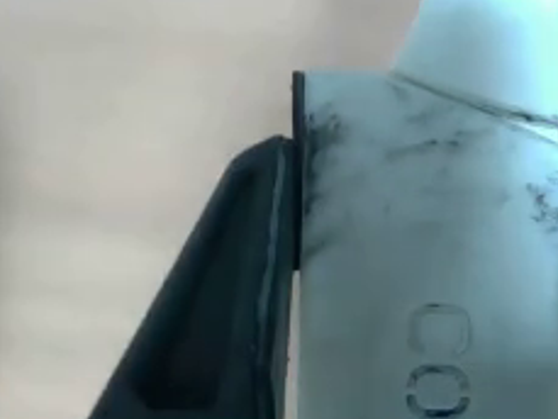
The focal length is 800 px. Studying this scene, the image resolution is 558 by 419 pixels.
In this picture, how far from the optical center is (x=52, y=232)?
1.493ft

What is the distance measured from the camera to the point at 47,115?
1.669 feet

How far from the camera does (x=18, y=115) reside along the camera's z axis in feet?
1.678

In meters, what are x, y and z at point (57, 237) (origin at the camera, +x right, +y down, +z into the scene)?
(-0.119, 0.015, 0.454)

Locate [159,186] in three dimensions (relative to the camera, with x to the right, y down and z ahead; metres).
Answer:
(-0.067, -0.013, 0.467)

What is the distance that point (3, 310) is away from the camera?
432mm

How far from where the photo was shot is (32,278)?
44.0cm

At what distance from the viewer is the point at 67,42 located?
1.795 feet

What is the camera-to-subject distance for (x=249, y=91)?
1.657 ft

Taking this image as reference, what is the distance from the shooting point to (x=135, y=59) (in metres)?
0.531

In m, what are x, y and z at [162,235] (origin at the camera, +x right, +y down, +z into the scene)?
(-0.062, 0.014, 0.447)

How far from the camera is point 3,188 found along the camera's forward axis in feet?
1.567
